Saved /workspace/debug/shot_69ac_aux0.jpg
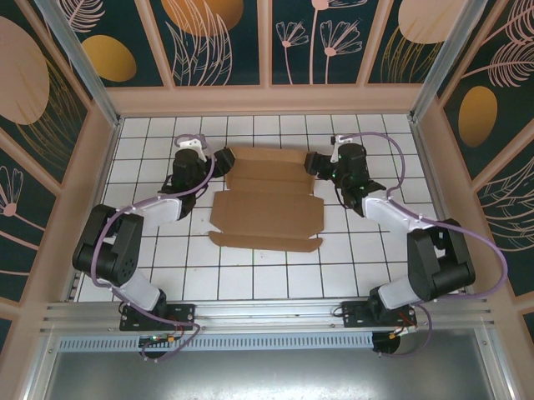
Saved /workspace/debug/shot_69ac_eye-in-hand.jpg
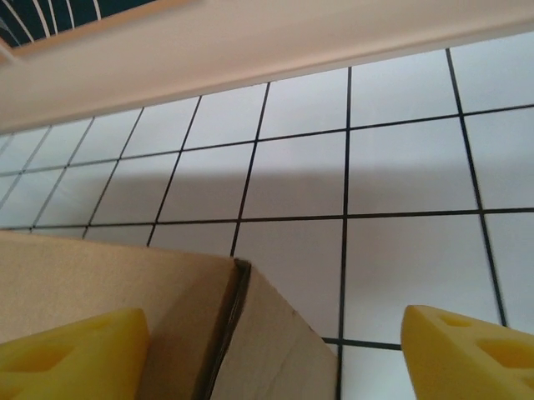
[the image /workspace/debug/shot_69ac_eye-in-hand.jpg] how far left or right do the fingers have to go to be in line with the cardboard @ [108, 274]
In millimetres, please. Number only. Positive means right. -59
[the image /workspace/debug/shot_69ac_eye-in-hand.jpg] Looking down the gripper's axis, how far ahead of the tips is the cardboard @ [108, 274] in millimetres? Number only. 25
